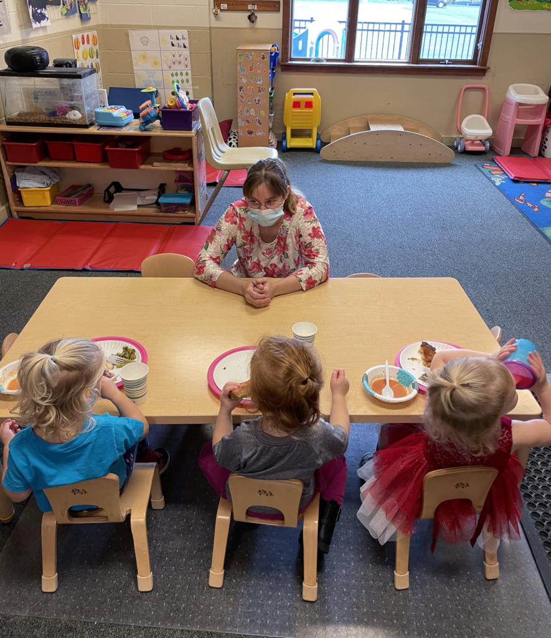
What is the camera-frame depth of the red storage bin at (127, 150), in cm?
368.6
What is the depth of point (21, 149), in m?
3.697
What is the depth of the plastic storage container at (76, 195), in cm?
391.0
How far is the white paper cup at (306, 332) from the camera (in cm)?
152.9
